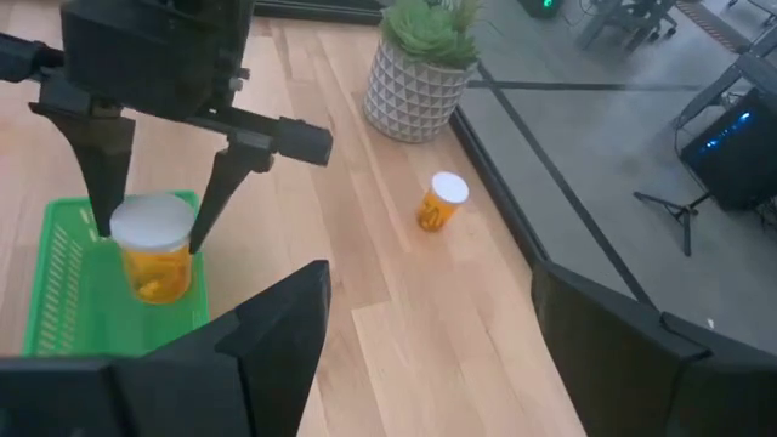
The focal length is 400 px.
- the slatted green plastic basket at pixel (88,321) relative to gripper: Left by 10.4in, down by 5.5in and forward by 7.1in.
